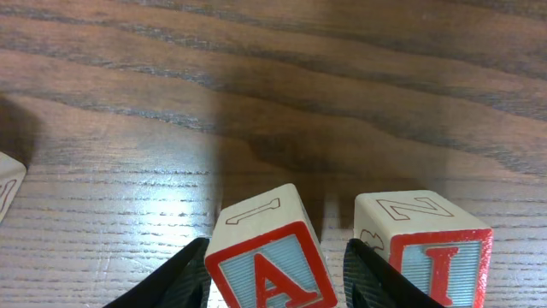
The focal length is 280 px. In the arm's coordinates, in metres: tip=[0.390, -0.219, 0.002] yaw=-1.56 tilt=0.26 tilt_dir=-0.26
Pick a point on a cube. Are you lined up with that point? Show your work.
Cube: pixel (12, 168)
Where the gripper would land: (272, 252)
Gap right in the image ≈ -0.087 m
Gap up in the image ≈ 0.029 m
Image right, in the arm's axes = (cos(yaw), sin(yaw)) = (cos(-1.56), sin(-1.56)) = (0.011, -1.000)
Image up, in the arm's axes = (-sin(yaw), cos(yaw)) = (1.000, 0.011)
Move = gap right × image right + gap up × image up = -0.087 × (0.011, -1.000) + 0.029 × (1.000, 0.011) = (0.028, 0.087) m
Goal = tip + move = (0.390, -0.219) + (0.028, 0.087) = (0.418, -0.132) m
Distance to move = √(0.028² + 0.087²) = 0.091 m
Lined up (within 0.02 m)? 0.091 ≥ 0.02, so no
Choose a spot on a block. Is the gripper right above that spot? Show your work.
Block: pixel (432, 239)
Where the gripper would land: (272, 252)
Gap right in the image ≈ 0.042 m
Gap up in the image ≈ 0.016 m
Image right, in the arm's axes = (cos(yaw), sin(yaw)) = (cos(-1.56), sin(-1.56)) = (0.011, -1.000)
Image up, in the arm's axes = (-sin(yaw), cos(yaw)) = (1.000, 0.011)
Move = gap right × image right + gap up × image up = 0.042 × (0.011, -1.000) + 0.016 × (1.000, 0.011) = (0.016, -0.042) m
Goal = tip + move = (0.390, -0.219) + (0.016, -0.042) = (0.406, -0.261) m
Distance to move = √(0.016² + (-0.042)²) = 0.045 m
Lined up (within 0.02 m)? 0.045 ≥ 0.02, so no
